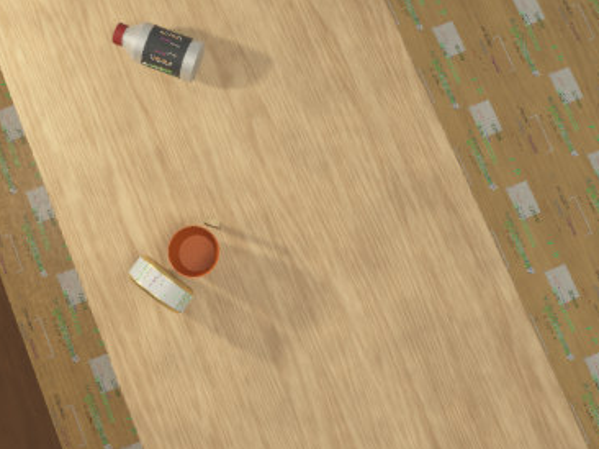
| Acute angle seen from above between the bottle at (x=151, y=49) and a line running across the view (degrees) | 20° |
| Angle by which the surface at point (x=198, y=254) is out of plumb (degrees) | 90° |
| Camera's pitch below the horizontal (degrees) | 85° |
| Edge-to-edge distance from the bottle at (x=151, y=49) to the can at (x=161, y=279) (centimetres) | 23.8 cm |
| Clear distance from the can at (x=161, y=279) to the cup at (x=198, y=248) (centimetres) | 0.8 cm |
